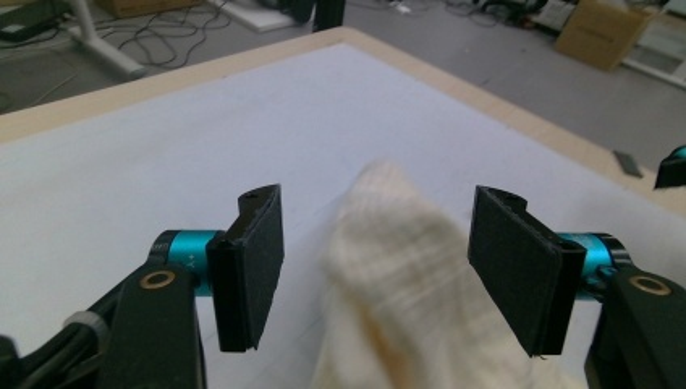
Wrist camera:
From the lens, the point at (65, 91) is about 1.375 metres away.
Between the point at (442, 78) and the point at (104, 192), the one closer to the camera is the point at (104, 192).
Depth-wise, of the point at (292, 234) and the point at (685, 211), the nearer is the point at (292, 234).
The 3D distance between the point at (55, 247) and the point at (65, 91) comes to 1.549 metres.
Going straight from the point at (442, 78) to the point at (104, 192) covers 0.427 metres.
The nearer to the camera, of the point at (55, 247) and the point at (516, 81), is the point at (55, 247).
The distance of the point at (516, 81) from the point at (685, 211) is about 2.001 metres.
